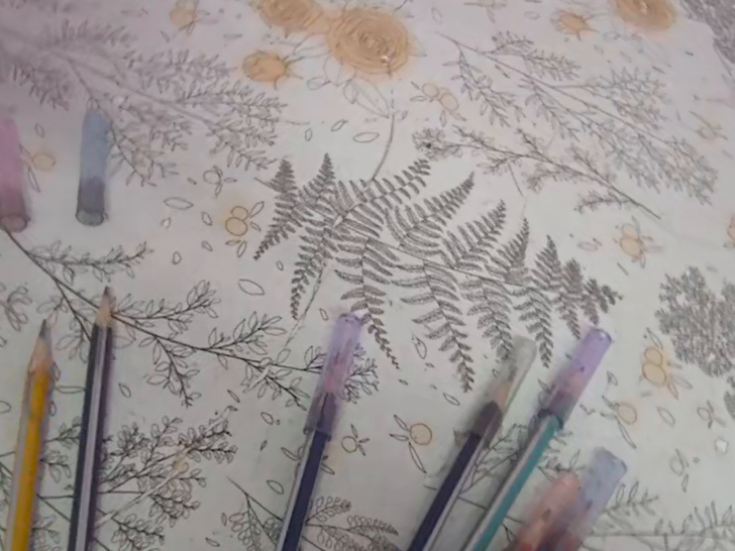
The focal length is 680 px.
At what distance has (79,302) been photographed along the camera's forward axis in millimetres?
244

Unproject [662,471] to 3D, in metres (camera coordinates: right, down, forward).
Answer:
(0.115, 0.073, 0.264)

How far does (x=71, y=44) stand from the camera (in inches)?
11.99

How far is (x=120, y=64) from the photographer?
1.003 feet

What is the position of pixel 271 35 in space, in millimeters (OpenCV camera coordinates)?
(-46, -103, 337)

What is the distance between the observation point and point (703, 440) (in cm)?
27.7

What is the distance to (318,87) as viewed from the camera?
0.33 metres

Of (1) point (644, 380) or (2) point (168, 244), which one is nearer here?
(2) point (168, 244)

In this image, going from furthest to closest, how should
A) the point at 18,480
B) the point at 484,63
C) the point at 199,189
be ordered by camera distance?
the point at 484,63
the point at 199,189
the point at 18,480

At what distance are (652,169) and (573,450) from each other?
0.514ft

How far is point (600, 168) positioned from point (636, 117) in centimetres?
4.5

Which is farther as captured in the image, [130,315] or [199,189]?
[199,189]

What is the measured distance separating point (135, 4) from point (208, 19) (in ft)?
0.11

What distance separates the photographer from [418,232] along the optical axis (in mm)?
297

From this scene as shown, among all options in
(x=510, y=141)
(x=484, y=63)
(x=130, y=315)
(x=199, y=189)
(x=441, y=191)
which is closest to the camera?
(x=130, y=315)

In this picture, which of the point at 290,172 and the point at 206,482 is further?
the point at 290,172

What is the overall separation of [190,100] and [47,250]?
9.1cm

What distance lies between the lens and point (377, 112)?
32.7 centimetres

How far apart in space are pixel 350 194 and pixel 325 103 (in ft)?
0.16

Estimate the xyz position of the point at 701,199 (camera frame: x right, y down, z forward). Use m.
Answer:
(0.163, -0.033, 0.350)

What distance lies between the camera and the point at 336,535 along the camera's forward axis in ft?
0.73

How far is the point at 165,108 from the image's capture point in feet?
0.98

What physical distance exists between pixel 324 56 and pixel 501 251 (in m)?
0.12
